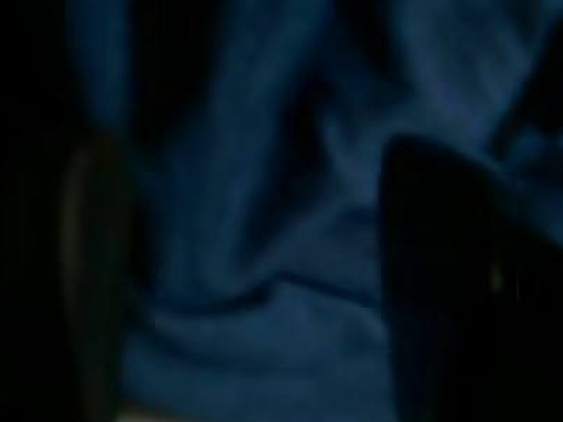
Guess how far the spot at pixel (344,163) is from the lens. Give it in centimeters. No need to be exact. 20 cm
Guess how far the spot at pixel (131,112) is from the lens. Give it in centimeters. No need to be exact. 18 cm
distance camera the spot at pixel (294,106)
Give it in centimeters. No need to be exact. 20 cm
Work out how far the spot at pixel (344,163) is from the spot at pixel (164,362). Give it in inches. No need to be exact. 3 in
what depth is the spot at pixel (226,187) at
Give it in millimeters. 187 mm
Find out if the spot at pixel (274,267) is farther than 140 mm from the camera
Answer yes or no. yes
